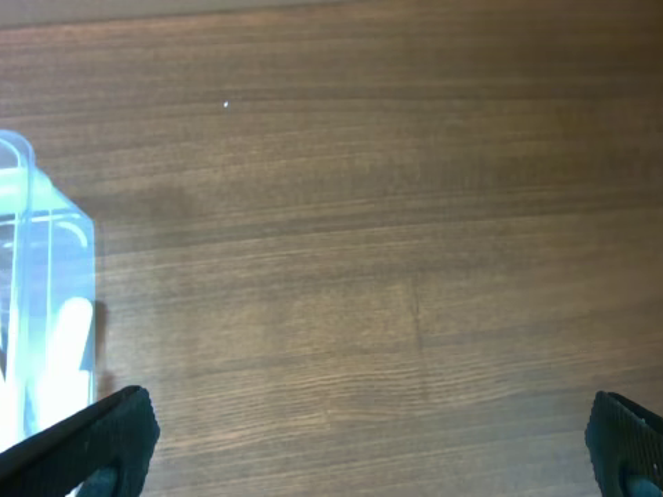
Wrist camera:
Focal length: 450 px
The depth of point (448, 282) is 353 millimeters.
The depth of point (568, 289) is 351 millimeters.
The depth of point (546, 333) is 339 millimeters.
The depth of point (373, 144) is 393 millimeters.
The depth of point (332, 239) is 364 millimeters.
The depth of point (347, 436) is 317 millimeters.
